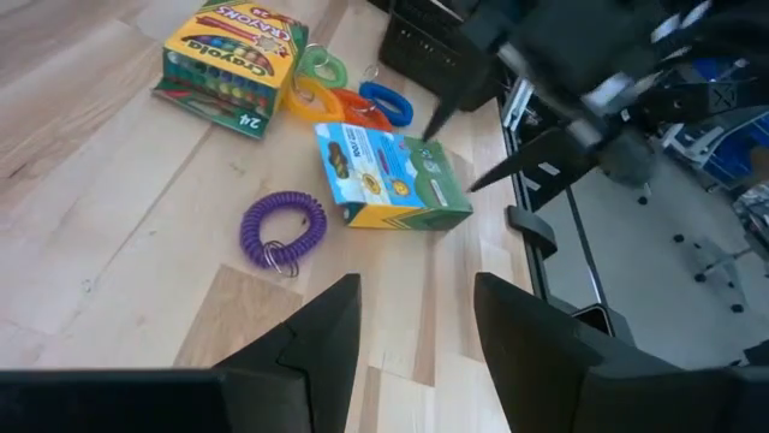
Would tapping the yellow-and-green crayon box @ (x=233, y=49) from the left move it closer to the middle of the image?
yes

If you kept only the pixel columns with index above width / 2, would the part of the yellow-and-green crayon box @ (x=233, y=49) still be visible?
no

